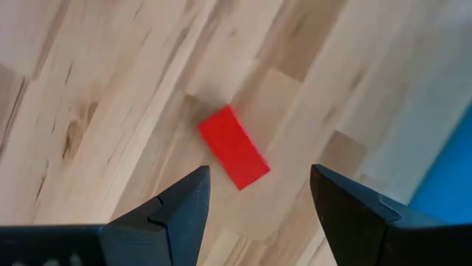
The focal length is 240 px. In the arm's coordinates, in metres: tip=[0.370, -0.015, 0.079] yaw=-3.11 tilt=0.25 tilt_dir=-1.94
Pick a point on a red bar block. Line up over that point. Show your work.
Red bar block: at (223, 133)
Going straight down, the gripper lands at: (243, 145)
Offset right in the picture: about -0.016 m
Offset up in the picture: about 0.010 m
Picture right, in the arm's axes = (cos(yaw), sin(yaw)) = (cos(-3.11), sin(-3.11)) = (-1.000, -0.032)
Picture up, in the arm's axes = (-sin(yaw), cos(yaw)) = (0.032, -1.000)
Move = offset right * picture right + offset up * picture up = -0.016 * (-1.000, -0.032) + 0.010 * (0.032, -1.000) = (0.016, -0.009) m
Goal = tip + move = (0.370, -0.015) + (0.016, -0.009) = (0.386, -0.024) m
Distance to move = sqrt(0.016^2 + (-0.009)^2) = 0.018 m
Already lined up (within 0.02 m)? 0.018 < 0.02, so yes
